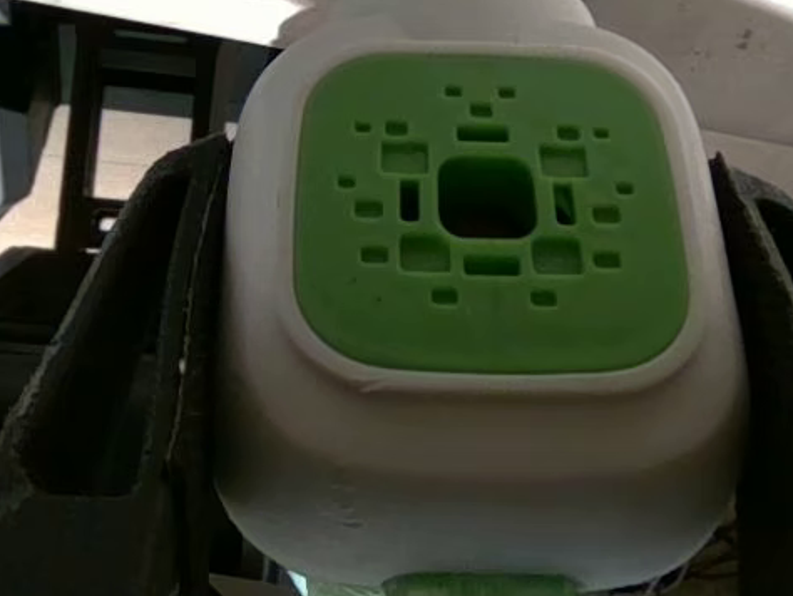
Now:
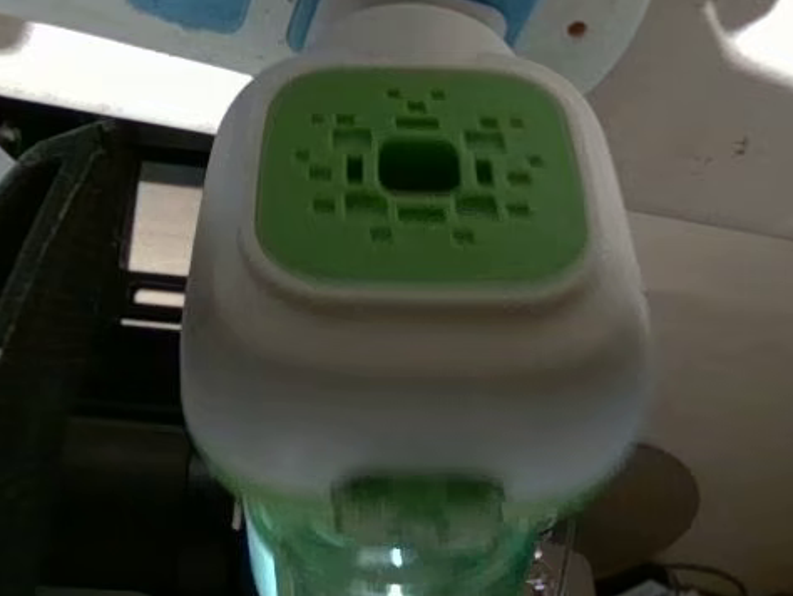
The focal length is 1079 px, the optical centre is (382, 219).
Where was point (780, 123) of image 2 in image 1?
[763, 46]
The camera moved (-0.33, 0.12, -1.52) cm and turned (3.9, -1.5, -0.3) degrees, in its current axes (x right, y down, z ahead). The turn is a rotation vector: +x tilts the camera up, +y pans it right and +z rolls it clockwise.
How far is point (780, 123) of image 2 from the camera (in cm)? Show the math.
Same point in image 1: (763, 46)
Lens distortion: small
Without the rotation = (763, 46) rotated by (-3.9, 1.5, 0.3) degrees = (792, 121)
Disparity in x = 792 − 780 = 12 px
Pixels from centre = 792 − 382 = 410 px
Depth = (focal length × move right − pixels from centre × move ahead) ÷ disparity = (1079 × (-0.33) − 410 × (-1.52)) ÷ 12 = (-356.07 − (-623.2)) ÷ 12 = 267.13 ÷ 12 = 22.3 cm
